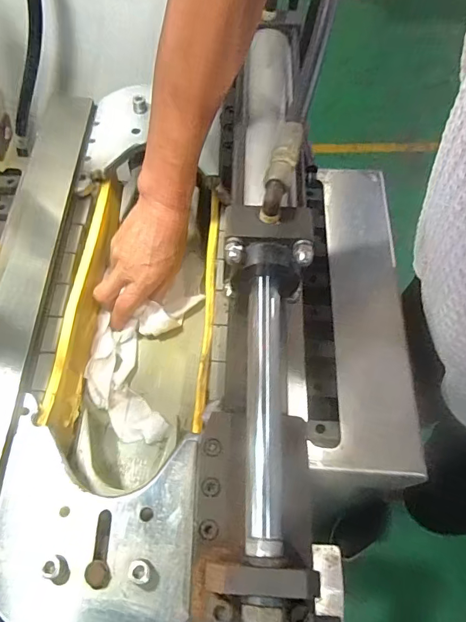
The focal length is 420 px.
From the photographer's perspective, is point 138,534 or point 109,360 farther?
point 109,360

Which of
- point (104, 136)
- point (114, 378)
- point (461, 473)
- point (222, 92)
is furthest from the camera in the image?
point (461, 473)

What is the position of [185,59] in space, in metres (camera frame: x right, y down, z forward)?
(-0.040, -0.191, 0.357)

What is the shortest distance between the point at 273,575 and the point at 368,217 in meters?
0.391

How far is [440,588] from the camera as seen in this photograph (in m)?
1.086

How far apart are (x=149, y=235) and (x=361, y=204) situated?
243 mm

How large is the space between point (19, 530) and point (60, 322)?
0.196 metres

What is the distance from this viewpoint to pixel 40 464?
1.068ft

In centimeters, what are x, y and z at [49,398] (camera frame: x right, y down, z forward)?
(-17.3, 8.7, 37.4)

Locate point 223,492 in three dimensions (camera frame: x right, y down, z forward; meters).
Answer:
(-0.009, 0.141, 0.304)

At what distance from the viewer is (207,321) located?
17.23 inches

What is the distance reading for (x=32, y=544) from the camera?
29.4cm

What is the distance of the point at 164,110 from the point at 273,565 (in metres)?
0.368

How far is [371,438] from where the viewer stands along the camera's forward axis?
1.220 ft

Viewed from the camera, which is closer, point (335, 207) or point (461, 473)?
point (335, 207)

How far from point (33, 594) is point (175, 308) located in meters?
0.316

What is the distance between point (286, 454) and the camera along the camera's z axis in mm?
316

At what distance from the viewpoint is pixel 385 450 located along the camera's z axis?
367 millimetres

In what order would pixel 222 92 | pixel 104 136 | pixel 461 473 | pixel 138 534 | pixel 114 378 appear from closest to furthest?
pixel 138 534 → pixel 222 92 → pixel 114 378 → pixel 104 136 → pixel 461 473

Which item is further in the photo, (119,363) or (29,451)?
(119,363)

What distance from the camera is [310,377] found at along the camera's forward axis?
0.398 metres

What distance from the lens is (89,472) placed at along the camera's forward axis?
35.8cm

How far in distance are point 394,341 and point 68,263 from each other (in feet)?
1.136
